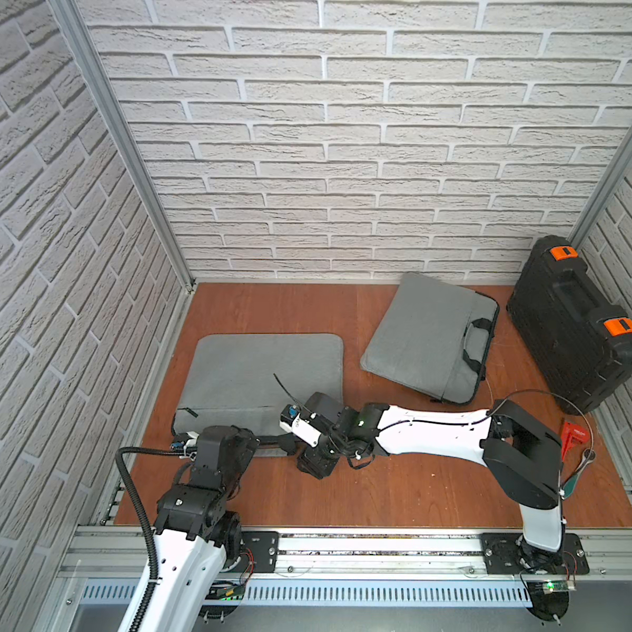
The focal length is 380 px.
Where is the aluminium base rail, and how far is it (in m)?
(102, 553), 0.768 m
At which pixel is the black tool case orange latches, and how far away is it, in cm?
(580, 344), 84.2 cm
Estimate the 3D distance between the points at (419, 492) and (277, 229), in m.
0.796
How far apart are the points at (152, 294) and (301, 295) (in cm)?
42.2
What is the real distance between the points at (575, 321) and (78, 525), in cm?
114.5
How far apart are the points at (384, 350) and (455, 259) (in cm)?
40.9
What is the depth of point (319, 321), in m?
1.128
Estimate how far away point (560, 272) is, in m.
0.884
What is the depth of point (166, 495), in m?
0.570
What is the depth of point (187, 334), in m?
1.103
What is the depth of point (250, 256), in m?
1.202
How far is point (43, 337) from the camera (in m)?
0.681
